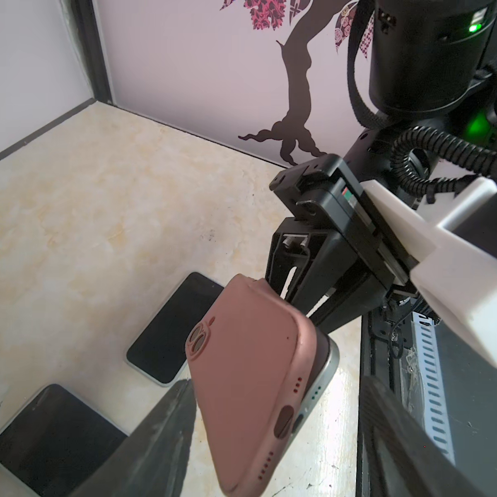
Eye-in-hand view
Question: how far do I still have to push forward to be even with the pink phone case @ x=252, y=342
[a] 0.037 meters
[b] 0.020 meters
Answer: a

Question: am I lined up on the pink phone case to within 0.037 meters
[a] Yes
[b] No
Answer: a

